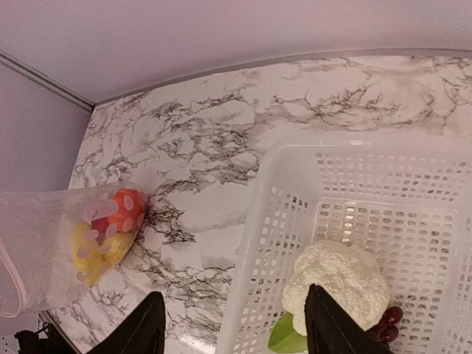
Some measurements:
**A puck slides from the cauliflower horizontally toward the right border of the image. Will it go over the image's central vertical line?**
no

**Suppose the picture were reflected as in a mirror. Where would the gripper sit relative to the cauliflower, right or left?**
right

